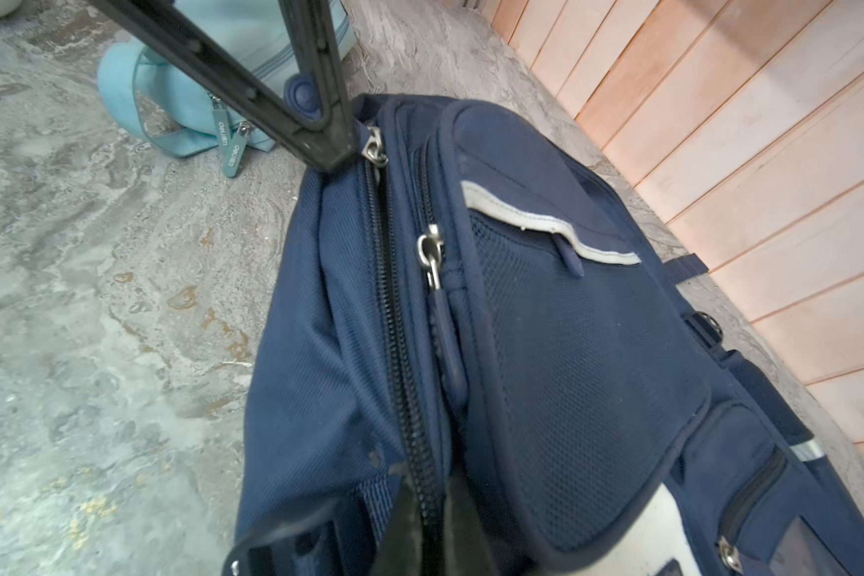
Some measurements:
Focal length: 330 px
> What would it take, sideways and vertically, for the arm to point at the bag near (244, 26)?
5.5 inches to the left and 5.7 inches up
> What side-to-side motion aligns the claw with the strap near (685, 266)?
11.9 inches to the right
> Looking at the image, how far left or right of the fingertips is the zipper near (767, 475)?
8.3 inches to the right
